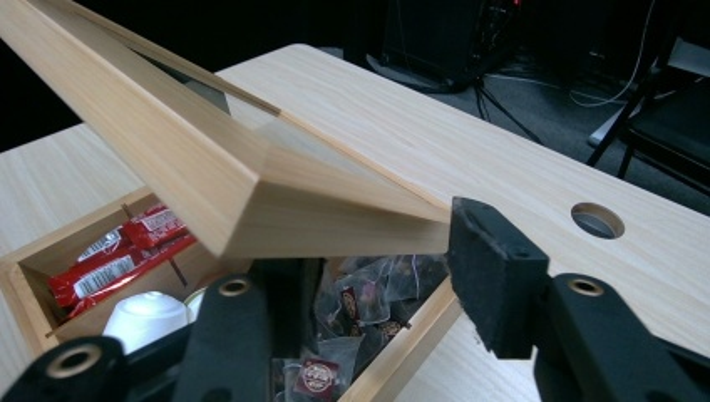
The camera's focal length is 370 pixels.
**Question:** I'd like to know which is nearer the camera: the surface at column 322, row 233 or the surface at column 359, row 36. Reply in plain English.
**Answer:** Going with the surface at column 322, row 233.

**Question:** I'd like the distance from the camera to the surface at column 618, row 131. I need it in centimeters. Reply in plain English.
**Answer:** Roughly 93.5cm from the viewpoint.

**Question:** Where along the depth axis is the surface at column 81, row 320, counting from the camera in centimeters? Reply in plain English.
**Answer:** 20.7cm, roughly.

**Question:** What distance is the surface at column 41, row 230 from the camera at in centimeters? Reply in plain English.
**Answer:** About 34.3cm.

**Question:** What's the camera depth reading for the surface at column 526, row 203 in centimeters? Reply in plain English.
**Answer:** Somewhere near 38.1cm.

**Question:** How far away from the viewer does the surface at column 471, row 379 sit in centimeters? Reply in plain English.
**Answer:** About 25.6cm from the camera.

